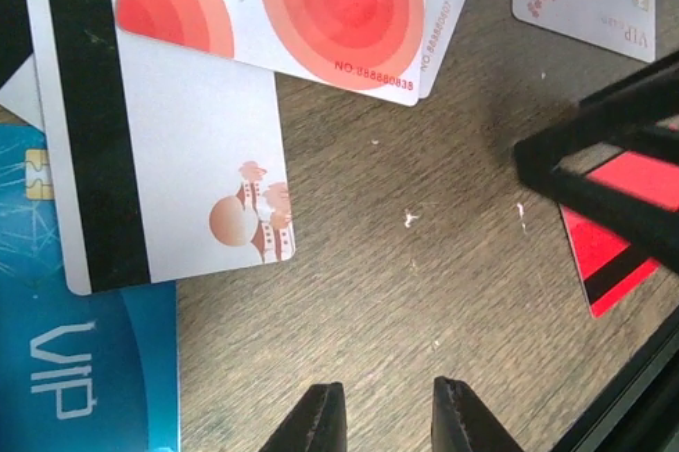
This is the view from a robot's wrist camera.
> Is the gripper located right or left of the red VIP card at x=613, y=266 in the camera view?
left
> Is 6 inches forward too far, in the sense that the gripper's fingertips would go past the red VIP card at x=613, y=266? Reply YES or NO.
YES
